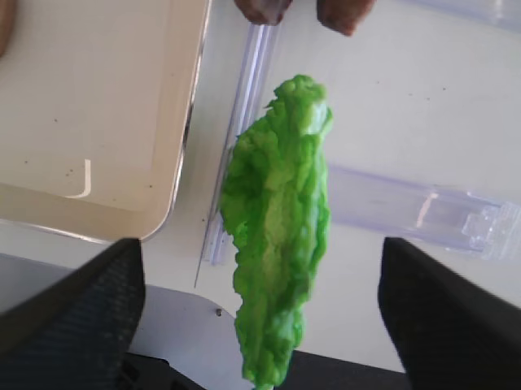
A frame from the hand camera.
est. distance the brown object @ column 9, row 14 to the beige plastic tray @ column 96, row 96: 5 cm
